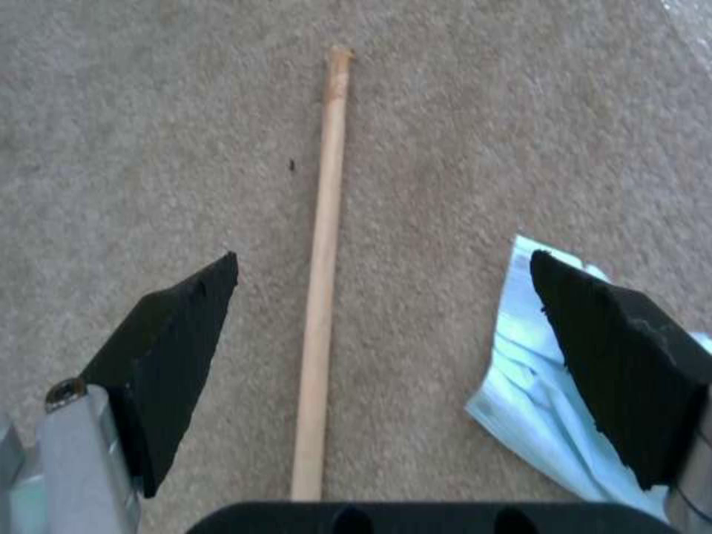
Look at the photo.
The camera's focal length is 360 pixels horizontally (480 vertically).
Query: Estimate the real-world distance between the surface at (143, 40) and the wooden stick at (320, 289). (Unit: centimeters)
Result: Best guess: 20.0 cm.
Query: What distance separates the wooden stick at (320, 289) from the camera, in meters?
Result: Close to 0.202 m.
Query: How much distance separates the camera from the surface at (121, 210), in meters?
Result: The surface at (121, 210) sits about 0.228 m away.
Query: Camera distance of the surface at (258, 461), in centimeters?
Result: Roughly 19.0 cm.
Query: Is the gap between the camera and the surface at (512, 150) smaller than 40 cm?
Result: yes
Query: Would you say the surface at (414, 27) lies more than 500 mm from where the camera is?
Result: no
